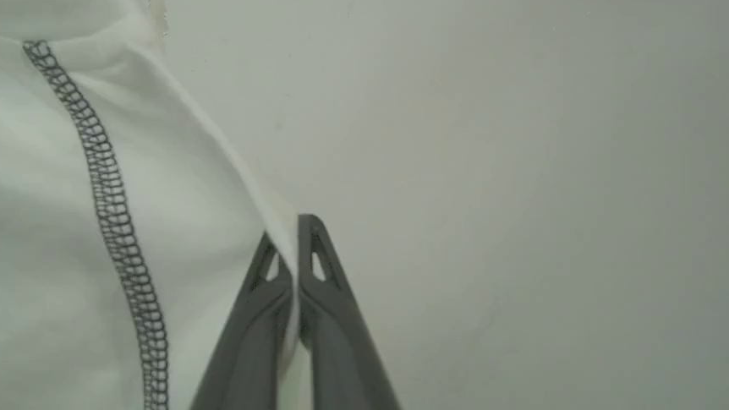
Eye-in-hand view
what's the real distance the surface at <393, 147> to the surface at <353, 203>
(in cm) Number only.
6.3

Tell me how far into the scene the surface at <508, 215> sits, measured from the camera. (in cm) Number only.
35.6

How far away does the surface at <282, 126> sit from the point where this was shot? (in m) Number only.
0.300

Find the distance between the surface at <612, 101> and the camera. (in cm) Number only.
28.0

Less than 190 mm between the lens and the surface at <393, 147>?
Nope

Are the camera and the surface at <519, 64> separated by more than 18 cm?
Yep

